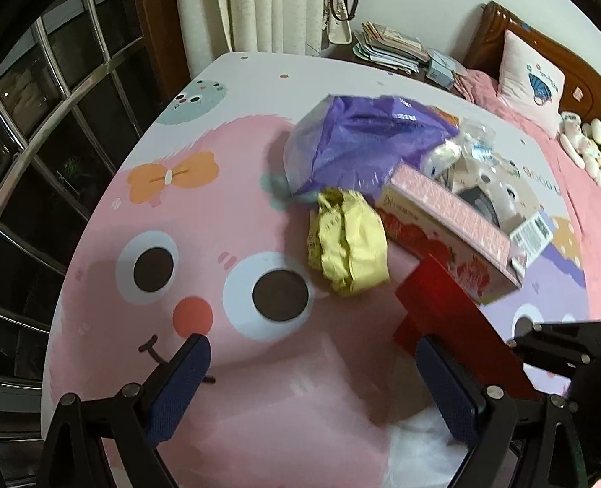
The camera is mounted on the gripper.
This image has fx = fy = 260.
- viewer distance to point (391, 333): 176 mm.
- point (244, 137) range from camera: 263 mm.
- further back: point (261, 227) or point (384, 446): Point (261, 227).
- true distance point (189, 281) to point (513, 184): 408 mm.
- sensor-to-point (412, 190) distance: 170 mm.
- distance from camera to point (513, 184): 263 mm.
- point (189, 281) camera range: 189 mm.
